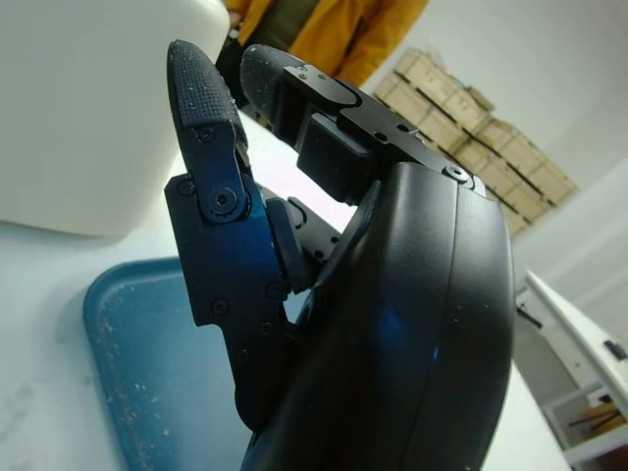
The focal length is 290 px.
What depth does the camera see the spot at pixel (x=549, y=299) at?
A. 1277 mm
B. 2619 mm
A. 1277 mm
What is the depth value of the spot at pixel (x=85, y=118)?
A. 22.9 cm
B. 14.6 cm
B. 14.6 cm
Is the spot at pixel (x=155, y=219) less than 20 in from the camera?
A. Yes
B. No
A. Yes
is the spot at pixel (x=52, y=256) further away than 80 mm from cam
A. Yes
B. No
A. Yes
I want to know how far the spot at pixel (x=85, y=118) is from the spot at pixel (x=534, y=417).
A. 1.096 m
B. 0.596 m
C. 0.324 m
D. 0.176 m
B. 0.596 m
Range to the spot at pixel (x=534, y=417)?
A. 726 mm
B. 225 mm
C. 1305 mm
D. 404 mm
D. 404 mm
